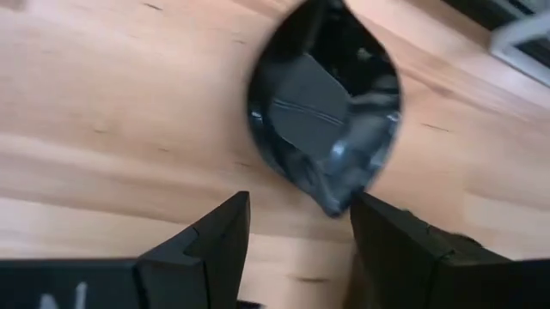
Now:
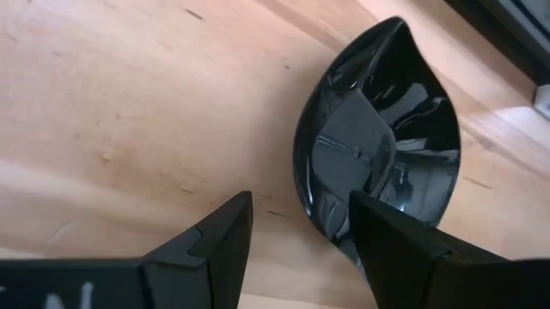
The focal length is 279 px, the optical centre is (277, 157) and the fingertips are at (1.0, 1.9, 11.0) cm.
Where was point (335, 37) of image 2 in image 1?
[280, 10]
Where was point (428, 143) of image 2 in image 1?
[374, 95]
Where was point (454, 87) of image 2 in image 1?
[404, 44]
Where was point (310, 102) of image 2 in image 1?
[258, 69]
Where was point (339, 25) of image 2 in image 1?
[284, 1]
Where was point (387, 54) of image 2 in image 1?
[324, 20]
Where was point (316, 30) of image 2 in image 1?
[263, 6]
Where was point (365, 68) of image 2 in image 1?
[305, 34]
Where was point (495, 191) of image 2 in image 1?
[454, 134]
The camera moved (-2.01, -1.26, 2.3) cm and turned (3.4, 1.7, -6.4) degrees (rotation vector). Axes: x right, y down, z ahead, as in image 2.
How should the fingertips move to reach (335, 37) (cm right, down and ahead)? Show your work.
Same point in image 1: (280, 10)
Lens distortion: small
With the camera's turn undone = (280, 10) rotated by (-3.4, -1.7, 6.4) degrees = (287, 31)
Disparity in x = 287 - 335 = -48 px
Pixels from centre = 287 - 277 = 10 px
Depth = (focal length * move right - pixels from centre * move ahead) / disparity = (279 * (-2.01) - 10 * 2.3) / (-48) = (-560.79 - 23) / (-48) = -583.79 / (-48) = 12.2 cm
Right of the camera = (x - centre x) * depth / focal length = (335 - 277) * 12.2 / 279 = 2.5 cm
Down from the camera = (y - centre y) * depth / focal length = (37 - 157) * 12.2 / 279 = -5.2 cm
From the fingertips = (right, down, depth) - fingertips = (2.5, -5.2, 12.2) - (1.0, 1.9, 11.0) = (1.5, -7.1, 1.2) cm
Would closing now pinch that exact spot? no
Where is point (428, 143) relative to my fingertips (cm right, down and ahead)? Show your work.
Same point in image 1: (374, 95)
Lens distortion: small
With the camera's turn undone = (374, 95) rotated by (-3.4, -1.7, 6.4) degrees = (369, 123)
Disparity in x = 369 - 428 = -59 px
Pixels from centre = 369 - 277 = 92 px
Depth = (focal length * move right - pixels from centre * move ahead) / disparity = (279 * (-2.01) - 92 * 2.3) / (-59) = (-560.79 - 211.6) / (-59) = -772.39 / (-59) = 13.1 cm
Right of the camera = (x - centre x) * depth / focal length = (428 - 277) * 13.1 / 279 = 7.1 cm
Down from the camera = (y - centre y) * depth / focal length = (143 - 157) * 13.1 / 279 = -0.7 cm
From the fingertips = (right, down, depth) - fingertips = (7.1, -0.7, 13.1) - (1.0, 1.9, 11.0) = (6.1, -2.6, 2.1) cm
Would closing now pinch that exact spot? no
